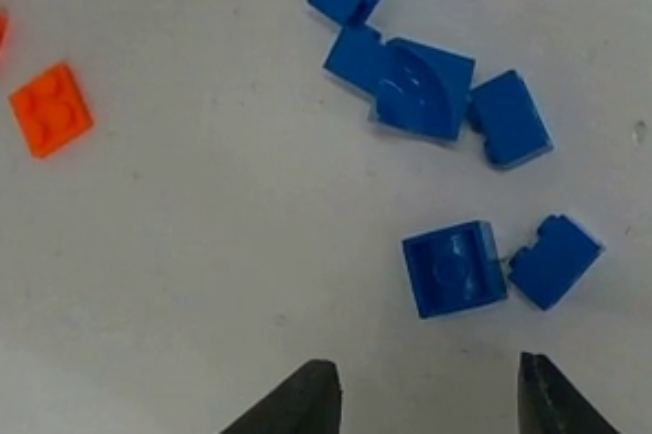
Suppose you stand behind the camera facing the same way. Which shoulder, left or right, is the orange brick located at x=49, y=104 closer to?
Left

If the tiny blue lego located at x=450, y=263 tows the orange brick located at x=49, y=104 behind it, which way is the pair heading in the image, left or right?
Right

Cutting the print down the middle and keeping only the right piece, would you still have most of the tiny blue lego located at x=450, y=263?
Yes

